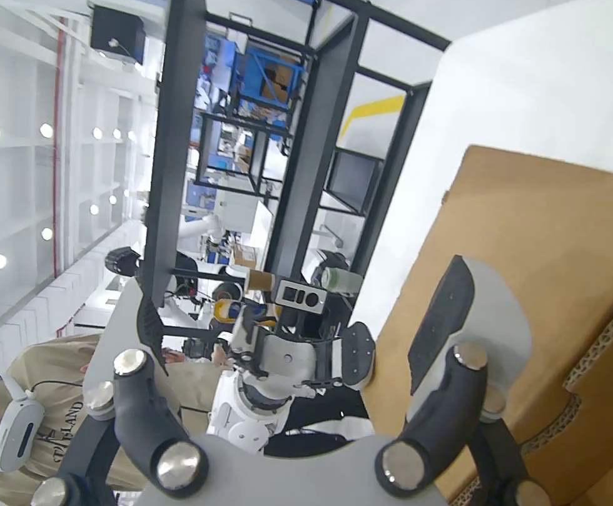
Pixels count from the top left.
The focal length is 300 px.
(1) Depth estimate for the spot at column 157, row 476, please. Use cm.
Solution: Approximately 5.4 cm
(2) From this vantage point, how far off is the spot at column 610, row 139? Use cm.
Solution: Approximately 24.0 cm
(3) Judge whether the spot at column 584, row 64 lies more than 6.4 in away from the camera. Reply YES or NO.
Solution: YES
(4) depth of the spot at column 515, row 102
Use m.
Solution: Approximately 0.338 m
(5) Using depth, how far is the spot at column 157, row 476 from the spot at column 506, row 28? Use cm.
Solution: Approximately 52.7 cm
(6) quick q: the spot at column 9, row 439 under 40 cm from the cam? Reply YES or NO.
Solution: NO
